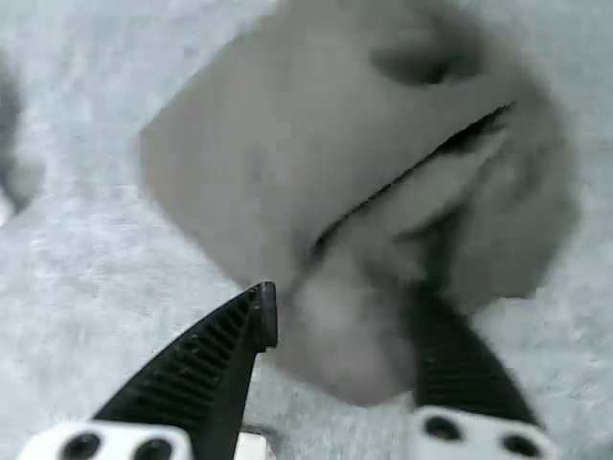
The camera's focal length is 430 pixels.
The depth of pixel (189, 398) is 0.085 m.
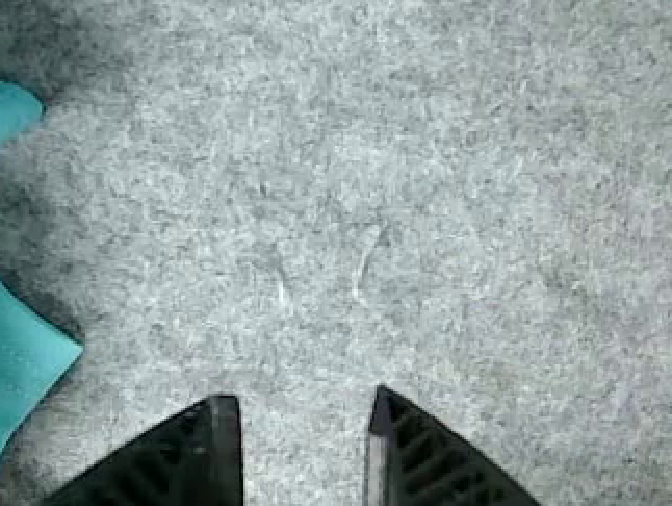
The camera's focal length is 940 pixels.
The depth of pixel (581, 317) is 0.236 m.
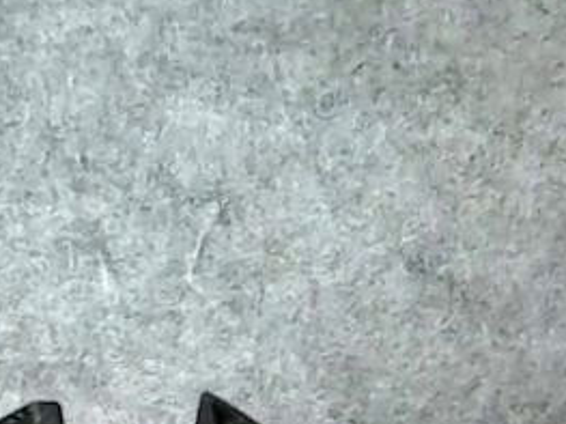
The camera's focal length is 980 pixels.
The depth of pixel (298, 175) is 0.207 m.
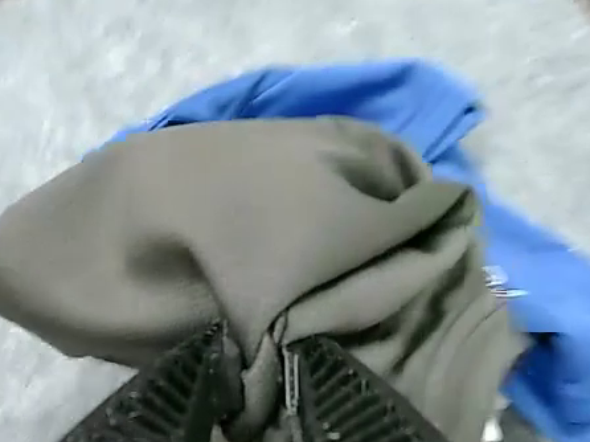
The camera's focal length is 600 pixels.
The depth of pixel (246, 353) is 0.130 m.
